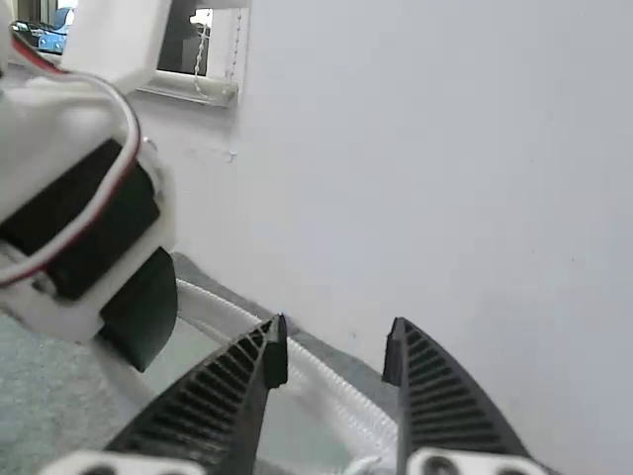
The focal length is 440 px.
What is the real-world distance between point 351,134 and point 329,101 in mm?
46

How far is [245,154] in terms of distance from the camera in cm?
56.7

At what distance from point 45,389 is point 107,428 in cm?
7.2

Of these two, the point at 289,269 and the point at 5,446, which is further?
the point at 289,269

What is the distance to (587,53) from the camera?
333 mm

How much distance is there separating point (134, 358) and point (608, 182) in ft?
1.117

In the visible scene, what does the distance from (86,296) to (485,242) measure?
0.351 metres

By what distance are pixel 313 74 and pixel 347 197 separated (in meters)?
0.140

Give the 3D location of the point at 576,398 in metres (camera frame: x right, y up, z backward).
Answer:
(0.203, -0.130, -0.363)

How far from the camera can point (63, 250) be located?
9.4 cm

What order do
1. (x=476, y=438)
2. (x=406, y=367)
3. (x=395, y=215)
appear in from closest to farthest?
(x=476, y=438) < (x=406, y=367) < (x=395, y=215)

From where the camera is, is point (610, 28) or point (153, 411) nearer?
point (153, 411)

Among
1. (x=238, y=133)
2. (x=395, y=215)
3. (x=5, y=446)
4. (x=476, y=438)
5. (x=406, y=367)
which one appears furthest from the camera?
(x=238, y=133)

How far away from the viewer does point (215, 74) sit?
575mm

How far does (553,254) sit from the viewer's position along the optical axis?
0.361 m

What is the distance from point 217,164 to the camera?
60.3cm

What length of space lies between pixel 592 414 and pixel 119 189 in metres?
0.393

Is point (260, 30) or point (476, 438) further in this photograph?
point (260, 30)

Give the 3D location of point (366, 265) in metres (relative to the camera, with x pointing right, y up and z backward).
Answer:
(0.043, -0.030, -0.476)

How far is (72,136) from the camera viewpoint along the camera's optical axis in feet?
0.316

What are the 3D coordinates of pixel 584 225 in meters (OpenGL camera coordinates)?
(0.199, 0.010, -0.345)

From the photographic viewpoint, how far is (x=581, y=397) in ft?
1.180

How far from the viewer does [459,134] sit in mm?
397
